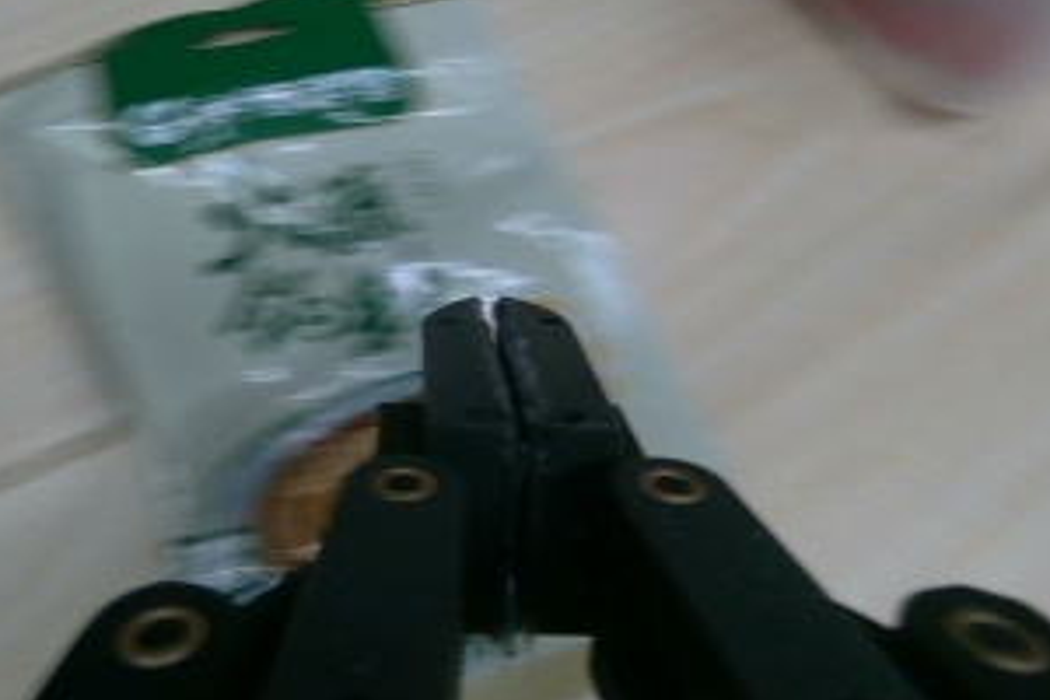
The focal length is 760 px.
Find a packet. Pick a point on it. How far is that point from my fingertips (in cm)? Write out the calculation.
Where the fingertips would meet: at (488, 366), depth ≈ 11.4 cm
Packet: at (281, 176), depth ≈ 17.7 cm
Forward = object depth - fingertip depth = 17.7 - 11.4 = 6.3 cm
Right of the fingertips ≈ -4.3 cm
Down from the fingertips ≈ -4.0 cm
Total distance = √(forward² + right² + down²) = √(6.3² + (-4.3)² + (-4.0)²) = 8.6 cm
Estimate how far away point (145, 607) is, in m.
0.06
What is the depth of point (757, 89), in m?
0.20
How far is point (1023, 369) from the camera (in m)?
0.17
